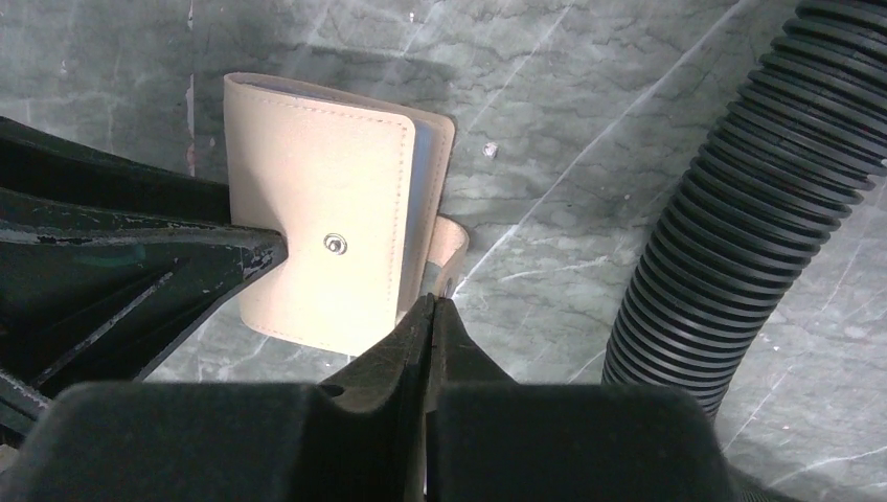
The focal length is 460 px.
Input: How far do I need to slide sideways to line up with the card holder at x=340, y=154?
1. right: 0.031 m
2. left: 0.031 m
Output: 2. left: 0.031 m
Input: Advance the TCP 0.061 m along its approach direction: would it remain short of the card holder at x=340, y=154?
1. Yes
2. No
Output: 2. No
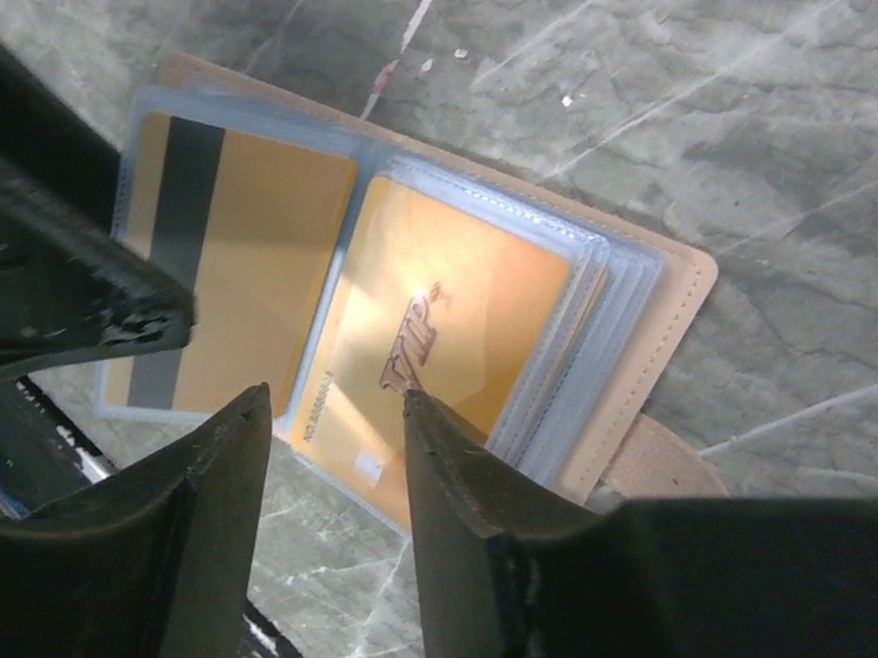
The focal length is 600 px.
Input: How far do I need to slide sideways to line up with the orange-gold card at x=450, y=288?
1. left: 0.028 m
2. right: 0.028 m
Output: 2. right: 0.028 m
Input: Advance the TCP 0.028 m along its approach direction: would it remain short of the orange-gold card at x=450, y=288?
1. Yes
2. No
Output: 2. No
